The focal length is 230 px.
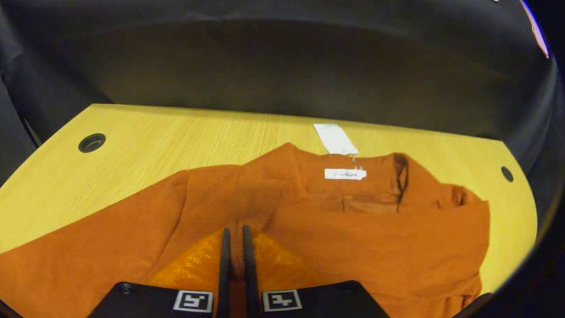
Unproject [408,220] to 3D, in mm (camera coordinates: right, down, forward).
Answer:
(156, 85, 228)

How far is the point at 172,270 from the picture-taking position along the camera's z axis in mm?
88

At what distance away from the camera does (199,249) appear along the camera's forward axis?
11.4cm

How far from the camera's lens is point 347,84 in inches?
12.36

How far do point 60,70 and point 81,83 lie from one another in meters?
0.064

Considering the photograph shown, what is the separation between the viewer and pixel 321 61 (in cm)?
27.9

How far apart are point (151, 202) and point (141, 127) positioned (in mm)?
185

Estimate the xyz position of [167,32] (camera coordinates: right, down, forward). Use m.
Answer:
(-0.149, -0.197, 0.225)

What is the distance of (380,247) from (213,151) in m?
0.258

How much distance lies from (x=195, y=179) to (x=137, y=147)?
132 mm

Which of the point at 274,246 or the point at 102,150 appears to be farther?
the point at 102,150

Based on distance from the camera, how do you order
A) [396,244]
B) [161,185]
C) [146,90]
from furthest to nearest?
[146,90]
[161,185]
[396,244]

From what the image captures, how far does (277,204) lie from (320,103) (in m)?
0.208

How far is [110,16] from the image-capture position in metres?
0.173

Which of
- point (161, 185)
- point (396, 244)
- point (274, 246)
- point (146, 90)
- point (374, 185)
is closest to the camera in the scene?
point (274, 246)

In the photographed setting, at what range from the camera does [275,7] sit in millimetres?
209

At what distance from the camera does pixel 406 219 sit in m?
0.230

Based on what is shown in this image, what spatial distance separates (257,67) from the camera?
289mm

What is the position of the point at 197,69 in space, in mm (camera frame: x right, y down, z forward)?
(-124, -152, 289)

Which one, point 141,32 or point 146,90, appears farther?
point 146,90

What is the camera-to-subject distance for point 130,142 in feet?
0.965

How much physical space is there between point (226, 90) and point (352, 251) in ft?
1.016

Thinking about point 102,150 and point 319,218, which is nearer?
point 319,218
